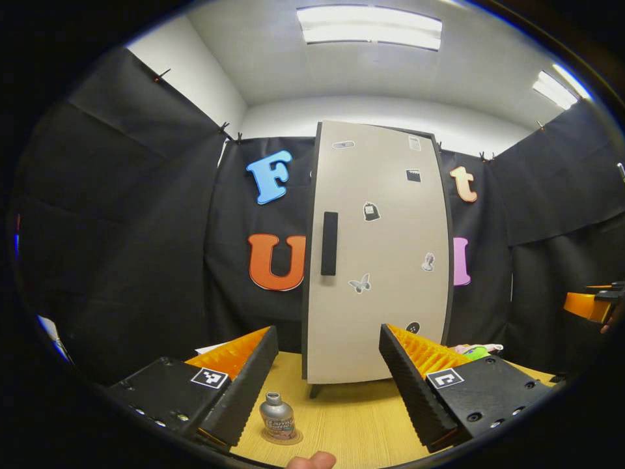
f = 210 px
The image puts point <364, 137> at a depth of 0.567 m.
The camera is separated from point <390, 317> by 0.447 m.
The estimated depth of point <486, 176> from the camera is 0.903 m.
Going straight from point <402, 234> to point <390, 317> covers 0.239 m.
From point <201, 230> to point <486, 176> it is 1.664 m.
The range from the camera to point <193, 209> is 0.910 m.
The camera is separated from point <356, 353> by 0.434 m.
